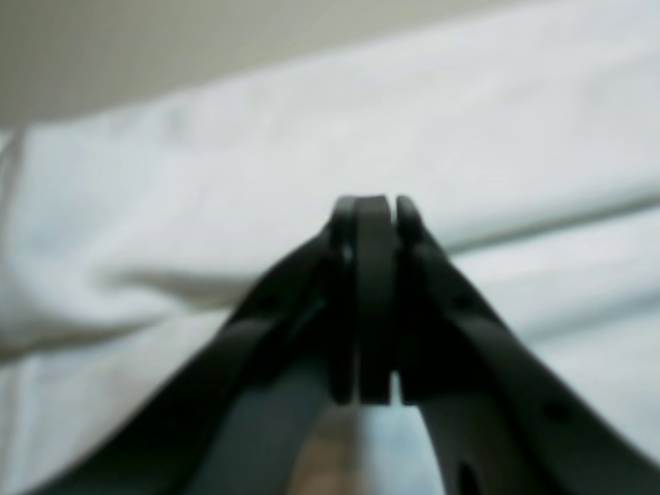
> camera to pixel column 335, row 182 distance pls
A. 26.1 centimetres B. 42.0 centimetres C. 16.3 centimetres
C. 16.3 centimetres
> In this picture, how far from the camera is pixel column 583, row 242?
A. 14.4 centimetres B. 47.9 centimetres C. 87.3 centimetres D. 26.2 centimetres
A. 14.4 centimetres
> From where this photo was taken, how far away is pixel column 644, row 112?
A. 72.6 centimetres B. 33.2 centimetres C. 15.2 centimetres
C. 15.2 centimetres
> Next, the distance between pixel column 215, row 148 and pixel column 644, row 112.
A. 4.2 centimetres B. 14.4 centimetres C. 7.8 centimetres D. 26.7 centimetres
B. 14.4 centimetres
